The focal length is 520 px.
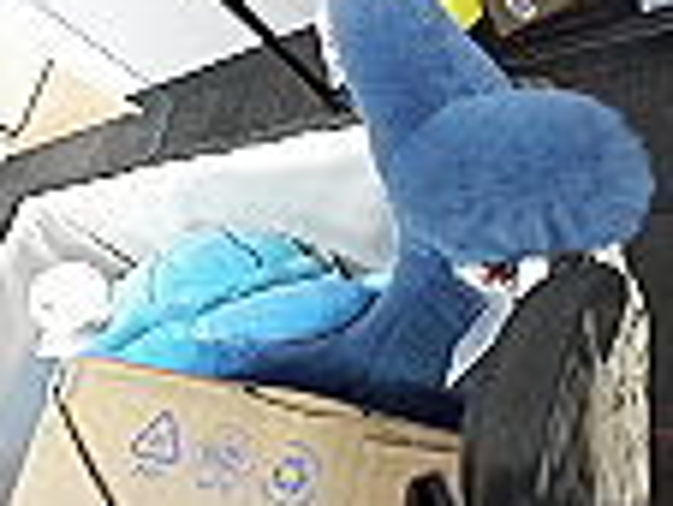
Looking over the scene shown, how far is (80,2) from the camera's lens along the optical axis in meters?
1.545

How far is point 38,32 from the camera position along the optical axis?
5.482ft

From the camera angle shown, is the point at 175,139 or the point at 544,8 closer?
the point at 544,8

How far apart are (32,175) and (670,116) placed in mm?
2568

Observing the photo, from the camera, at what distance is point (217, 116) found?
174.2cm

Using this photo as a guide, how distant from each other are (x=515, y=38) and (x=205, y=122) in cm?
116.9

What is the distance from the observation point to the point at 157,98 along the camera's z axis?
1.918m

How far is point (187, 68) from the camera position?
1.731 m

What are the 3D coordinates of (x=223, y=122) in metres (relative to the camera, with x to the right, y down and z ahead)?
(-0.363, -0.424, 1.709)

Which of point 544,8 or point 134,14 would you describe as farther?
point 134,14

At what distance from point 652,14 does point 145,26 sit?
1.372 m

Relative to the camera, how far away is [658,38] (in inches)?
35.92

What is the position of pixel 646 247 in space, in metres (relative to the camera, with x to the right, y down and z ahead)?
(0.501, -0.009, 0.805)

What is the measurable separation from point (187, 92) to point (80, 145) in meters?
0.742

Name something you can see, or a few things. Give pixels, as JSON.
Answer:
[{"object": "blue plush toy", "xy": [485, 157]}, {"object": "cardboard box", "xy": [229, 443]}]

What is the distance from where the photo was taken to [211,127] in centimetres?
172.9

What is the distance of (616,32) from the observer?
30.21 inches
